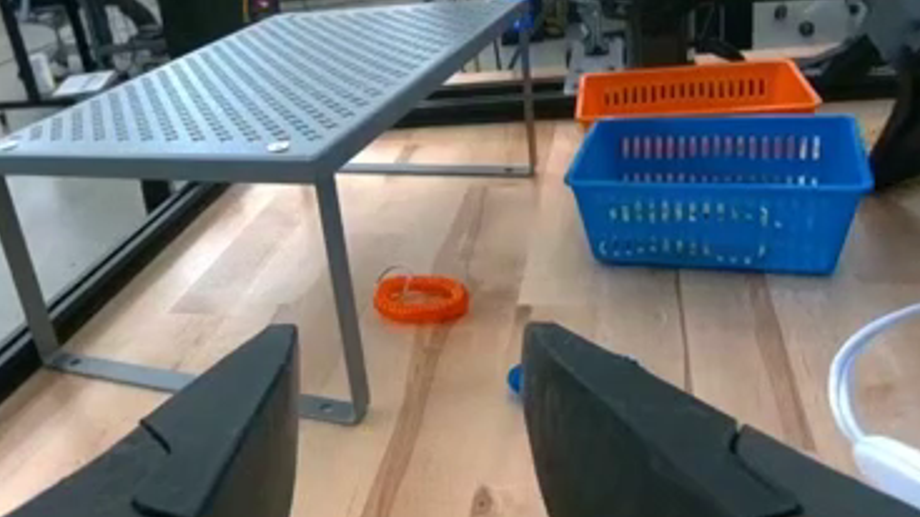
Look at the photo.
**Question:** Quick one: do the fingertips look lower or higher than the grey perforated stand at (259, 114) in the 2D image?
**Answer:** Lower.

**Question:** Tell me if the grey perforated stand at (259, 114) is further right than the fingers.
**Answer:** No.

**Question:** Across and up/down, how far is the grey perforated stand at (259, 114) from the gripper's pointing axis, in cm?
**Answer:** 5.2 centimetres to the left; 3.9 centimetres down.

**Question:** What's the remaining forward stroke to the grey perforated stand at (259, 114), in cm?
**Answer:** 30.5 centimetres.

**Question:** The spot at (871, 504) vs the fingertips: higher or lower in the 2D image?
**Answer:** Lower.

